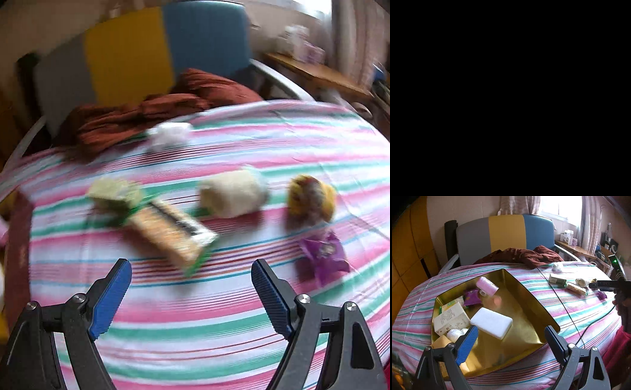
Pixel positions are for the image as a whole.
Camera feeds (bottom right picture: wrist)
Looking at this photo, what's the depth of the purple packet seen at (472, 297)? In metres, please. I'd say 0.268 m.
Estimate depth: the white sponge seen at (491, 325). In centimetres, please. It's about 20.3 cm away.
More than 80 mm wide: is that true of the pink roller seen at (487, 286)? No
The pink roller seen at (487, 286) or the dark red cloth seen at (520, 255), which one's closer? The pink roller is closest.
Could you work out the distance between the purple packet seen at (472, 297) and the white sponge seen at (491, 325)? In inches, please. About 4.7 in.
